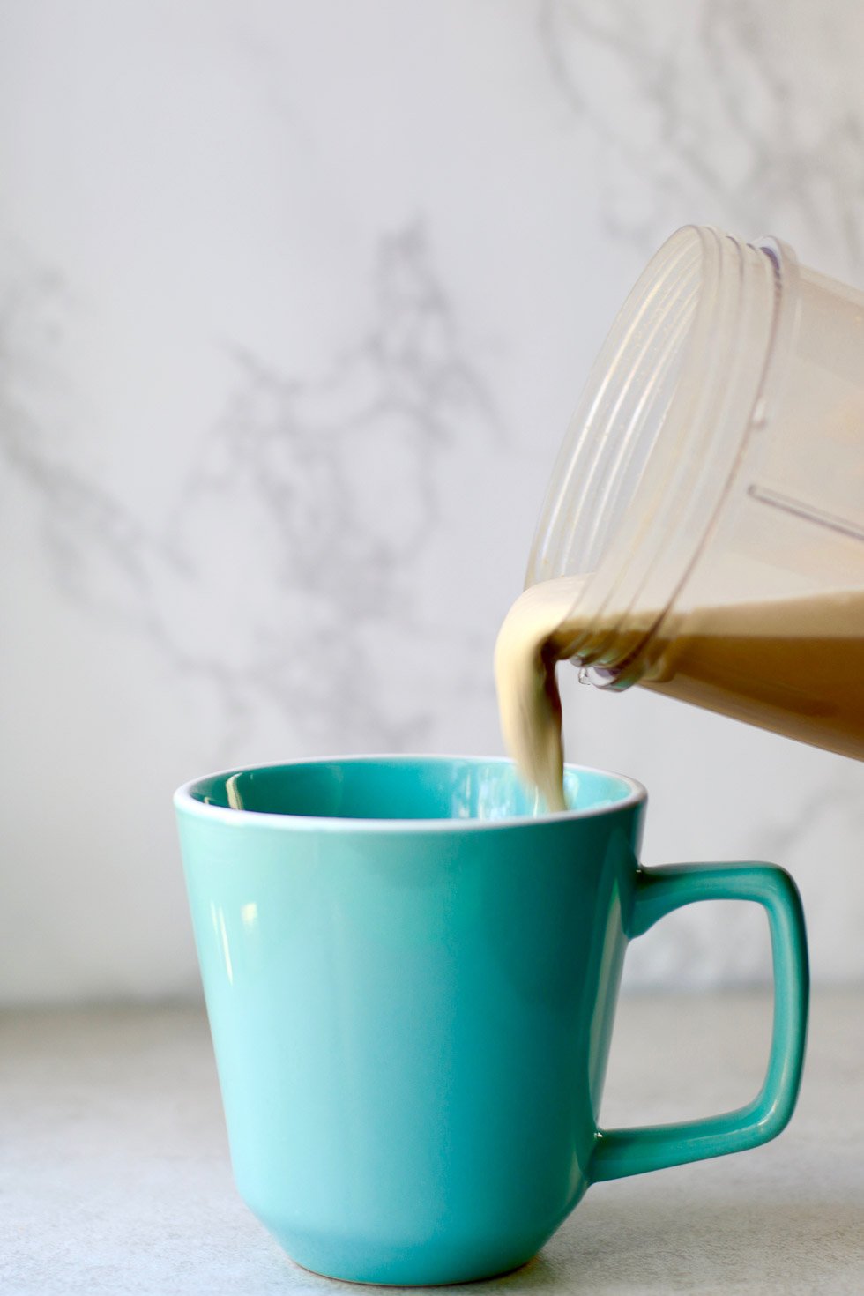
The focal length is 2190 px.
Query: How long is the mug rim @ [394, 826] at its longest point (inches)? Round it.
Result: 3 inches
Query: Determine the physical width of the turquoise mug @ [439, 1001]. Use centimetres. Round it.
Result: 12 centimetres
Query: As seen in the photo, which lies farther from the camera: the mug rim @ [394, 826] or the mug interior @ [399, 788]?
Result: The mug interior
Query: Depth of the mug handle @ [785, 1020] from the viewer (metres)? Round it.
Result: 0.43 metres
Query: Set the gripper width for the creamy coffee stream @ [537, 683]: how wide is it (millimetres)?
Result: 13 millimetres
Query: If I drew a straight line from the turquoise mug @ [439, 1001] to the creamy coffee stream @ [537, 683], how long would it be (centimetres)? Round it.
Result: 8 centimetres
